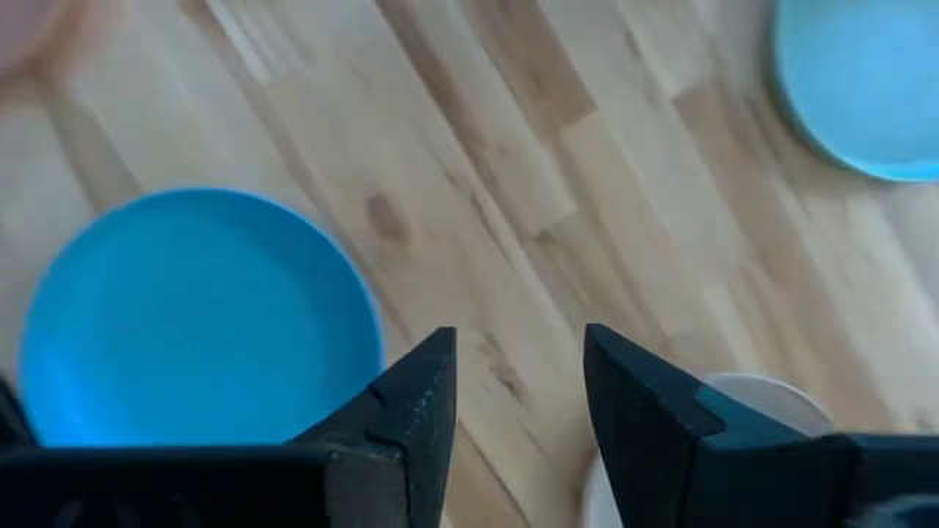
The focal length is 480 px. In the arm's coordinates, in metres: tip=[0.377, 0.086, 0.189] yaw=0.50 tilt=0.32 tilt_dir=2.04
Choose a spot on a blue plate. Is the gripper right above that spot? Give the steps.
Blue plate: at (203, 335)
Going straight down, the gripper lands at: (492, 282)
Offset right in the picture ≈ -0.180 m
Offset up in the picture ≈ -0.031 m
Picture right, in the arm's axes = (cos(yaw), sin(yaw)) = (cos(0.50), sin(0.50)) = (0.878, 0.479)
Picture up, in the arm's axes = (-sin(yaw), cos(yaw)) = (-0.479, 0.878)
Move = offset right * picture right + offset up * picture up = -0.180 * (0.878, 0.479) + (-0.031) * (-0.479, 0.878) = (-0.143, -0.113) m
New position = tip + move = (0.377, 0.086) + (-0.143, -0.113) = (0.234, -0.027) m
Distance to move = sqrt((-0.143)^2 + (-0.113)^2) = 0.182 m
Lined up (within 0.02 m)? 0.182 >= 0.02, so no
